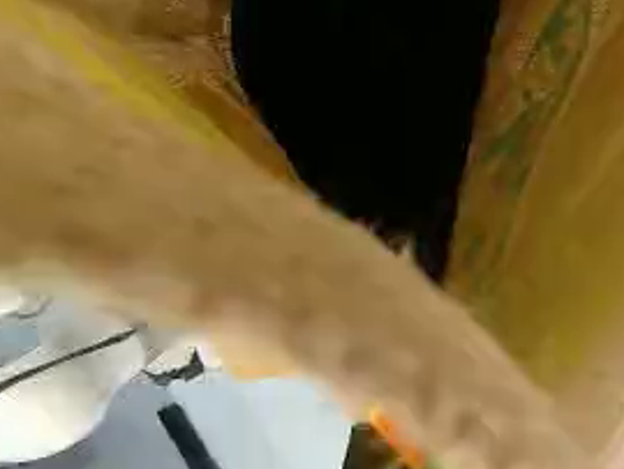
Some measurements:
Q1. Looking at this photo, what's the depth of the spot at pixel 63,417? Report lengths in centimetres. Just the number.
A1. 66.8

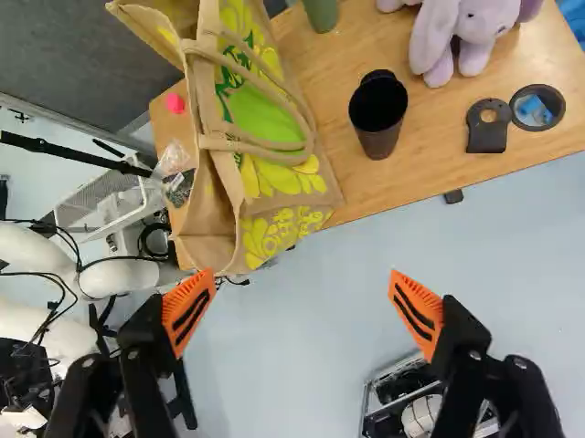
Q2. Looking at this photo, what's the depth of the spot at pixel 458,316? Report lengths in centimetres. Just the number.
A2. 8.9

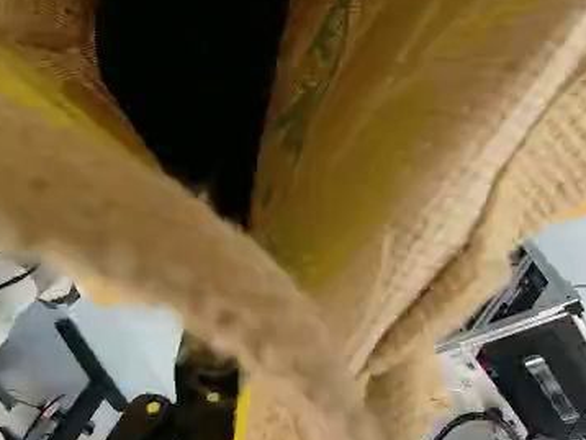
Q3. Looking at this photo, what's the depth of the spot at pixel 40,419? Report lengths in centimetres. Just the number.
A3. 181.5

